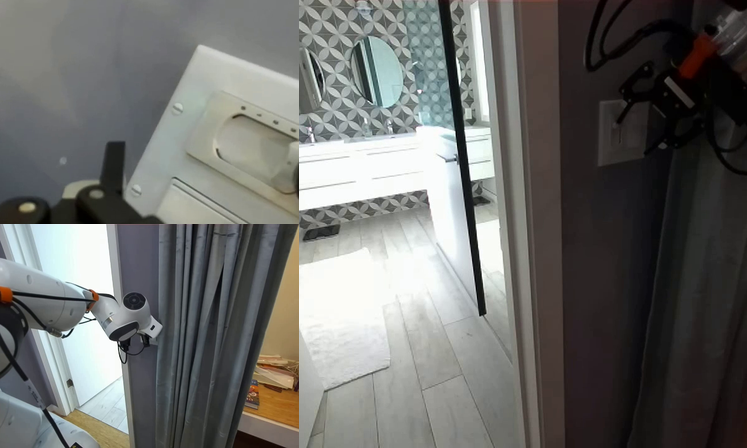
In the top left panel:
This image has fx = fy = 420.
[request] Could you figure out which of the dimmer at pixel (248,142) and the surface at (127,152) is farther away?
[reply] the surface at (127,152)
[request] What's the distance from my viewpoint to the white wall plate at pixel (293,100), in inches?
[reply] 7.2 inches
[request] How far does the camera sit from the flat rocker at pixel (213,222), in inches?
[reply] 7.3 inches
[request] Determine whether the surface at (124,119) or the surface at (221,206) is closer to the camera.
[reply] the surface at (221,206)
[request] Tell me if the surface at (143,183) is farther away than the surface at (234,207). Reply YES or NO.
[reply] YES
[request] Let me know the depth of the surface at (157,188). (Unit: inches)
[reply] 8.1 inches
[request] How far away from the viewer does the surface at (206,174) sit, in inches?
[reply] 7.6 inches
